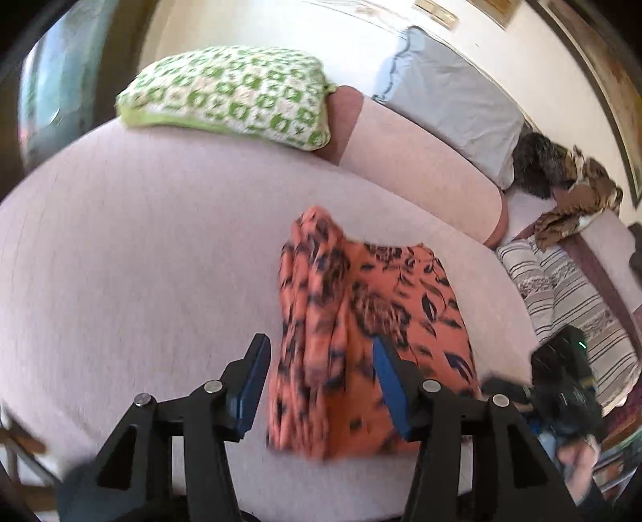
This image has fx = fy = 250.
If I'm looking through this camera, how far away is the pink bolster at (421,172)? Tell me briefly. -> Close to 25.9 in.
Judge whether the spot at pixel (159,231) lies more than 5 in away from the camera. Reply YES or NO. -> YES.
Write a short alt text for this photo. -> Gripper facing a cloth on a cushioned pink seat
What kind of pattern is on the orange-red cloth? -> Dark flowers and leaves
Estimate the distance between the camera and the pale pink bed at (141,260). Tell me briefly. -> 7.9 in or so.
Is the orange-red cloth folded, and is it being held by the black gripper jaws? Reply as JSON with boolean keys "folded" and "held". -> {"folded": true, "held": false}
